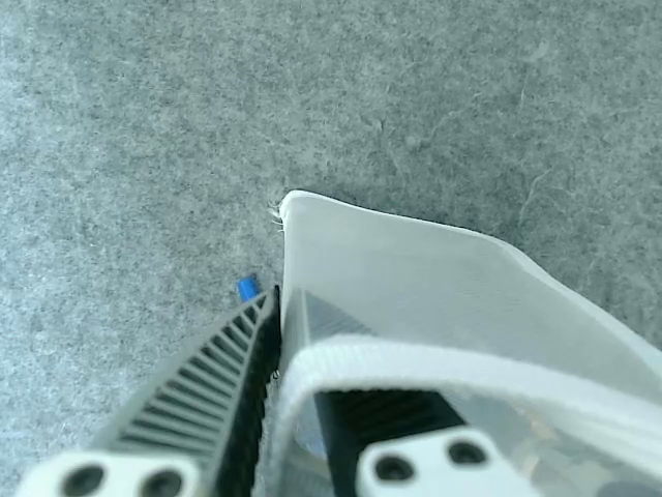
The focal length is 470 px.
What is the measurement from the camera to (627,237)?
27.7 cm

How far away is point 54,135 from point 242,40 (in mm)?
114

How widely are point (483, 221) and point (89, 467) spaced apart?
0.787ft

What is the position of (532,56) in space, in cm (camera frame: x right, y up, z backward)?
(11.7, 11.3, -27.3)

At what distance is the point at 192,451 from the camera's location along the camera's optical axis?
80 millimetres

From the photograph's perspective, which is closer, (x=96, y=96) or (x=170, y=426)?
(x=170, y=426)

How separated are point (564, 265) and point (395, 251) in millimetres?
108

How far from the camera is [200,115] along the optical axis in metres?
0.258

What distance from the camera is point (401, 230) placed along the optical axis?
251 mm

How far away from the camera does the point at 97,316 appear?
25.2 centimetres

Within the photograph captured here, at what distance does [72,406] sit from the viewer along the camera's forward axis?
252mm

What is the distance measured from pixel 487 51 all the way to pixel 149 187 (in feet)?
0.678

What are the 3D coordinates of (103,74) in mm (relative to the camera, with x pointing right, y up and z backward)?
(-123, 96, -254)

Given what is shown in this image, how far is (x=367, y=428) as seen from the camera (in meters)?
0.086

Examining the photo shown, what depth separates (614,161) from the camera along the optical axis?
0.276 metres

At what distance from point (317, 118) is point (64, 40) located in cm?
14.2

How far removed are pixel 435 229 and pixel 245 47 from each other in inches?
5.78

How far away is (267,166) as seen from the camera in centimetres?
26.0

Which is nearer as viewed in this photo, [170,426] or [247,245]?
[170,426]

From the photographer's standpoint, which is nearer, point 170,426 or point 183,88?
point 170,426

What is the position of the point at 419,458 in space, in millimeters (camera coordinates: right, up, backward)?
(14, -32, -72)
